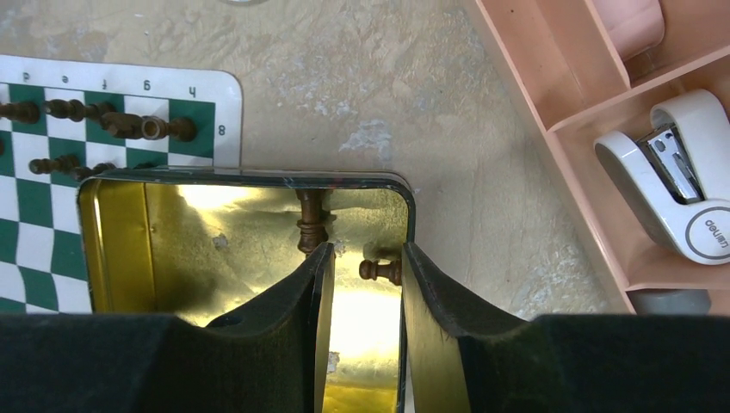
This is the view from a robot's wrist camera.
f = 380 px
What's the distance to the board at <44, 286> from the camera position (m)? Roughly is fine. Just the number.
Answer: 0.31
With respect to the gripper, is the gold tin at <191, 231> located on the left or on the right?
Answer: left
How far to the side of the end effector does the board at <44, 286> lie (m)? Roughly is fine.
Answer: 0.28 left
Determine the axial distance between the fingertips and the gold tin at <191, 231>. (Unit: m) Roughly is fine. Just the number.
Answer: 0.06
